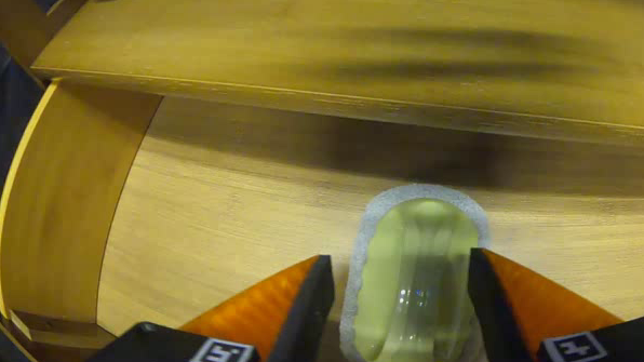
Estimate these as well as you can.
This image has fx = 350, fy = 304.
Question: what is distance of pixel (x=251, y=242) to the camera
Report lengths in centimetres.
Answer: 21.7 cm

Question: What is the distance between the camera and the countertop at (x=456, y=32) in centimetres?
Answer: 11.3 cm

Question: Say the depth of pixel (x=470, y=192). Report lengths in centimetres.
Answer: 18.7 cm

